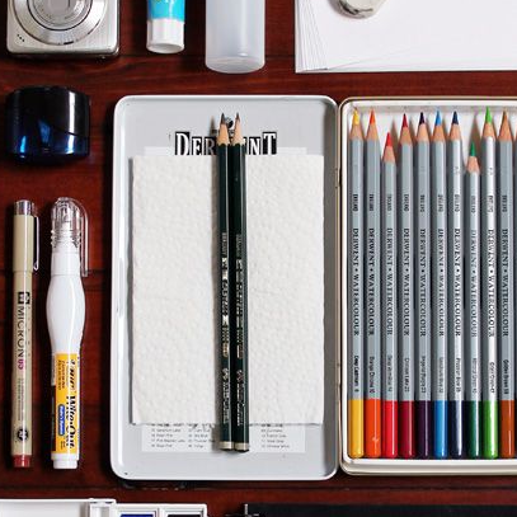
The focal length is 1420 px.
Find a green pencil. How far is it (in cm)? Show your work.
Location: (490, 291)
Opposite edges: (488, 108), (490, 456)
Size in the image = sqrt((490 - 488)**2 + (456 - 108)**2) = 348 px
Real size ~ 17.3 cm
Distance = focal length * real size / size in the image = 1420 * 17.3 / 348 = 70.6 cm
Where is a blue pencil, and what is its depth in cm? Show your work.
Location: (440, 292)
Opposite edges: (437, 114), (440, 457)
Size in the image = sqrt((440 - 437)**2 + (457 - 114)**2) = 343 px
Real size ~ 17.1 cm
Distance = focal length * real size / size in the image = 1420 * 17.1 / 343 = 70.8 cm
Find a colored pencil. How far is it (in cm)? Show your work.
Location: (355, 291)
Opposite edges: (355, 108), (355, 456)
Size in the image = 456 - 108 = 348 px
Real size ~ 17.4 cm
Distance = focal length * real size / size in the image = 1420 * 17.4 / 348 = 71.0 cm
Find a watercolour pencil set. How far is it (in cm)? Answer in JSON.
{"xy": [332, 288], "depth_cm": 71.4}
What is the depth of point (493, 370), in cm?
70.7
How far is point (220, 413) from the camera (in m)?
0.708
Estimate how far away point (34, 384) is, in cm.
71.6
